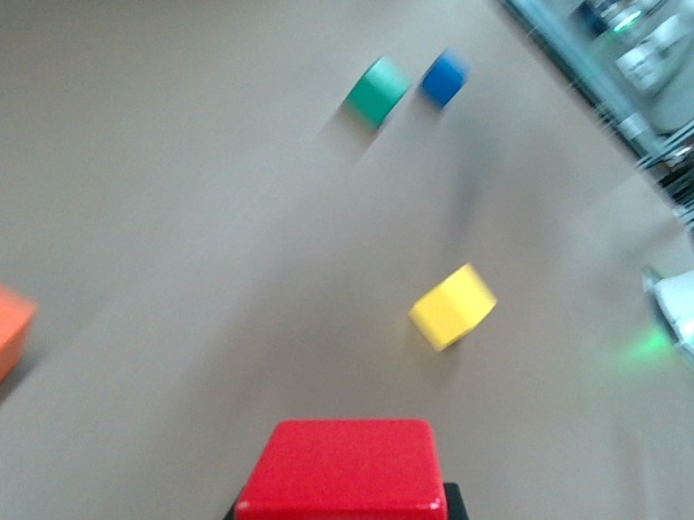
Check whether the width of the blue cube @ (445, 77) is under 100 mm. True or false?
True.
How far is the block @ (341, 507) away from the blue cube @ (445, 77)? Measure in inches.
I'd say 29.3 in.
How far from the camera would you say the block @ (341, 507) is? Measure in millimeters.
Maybe 116 mm.
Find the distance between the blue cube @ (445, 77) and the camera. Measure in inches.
29.1 in or so.
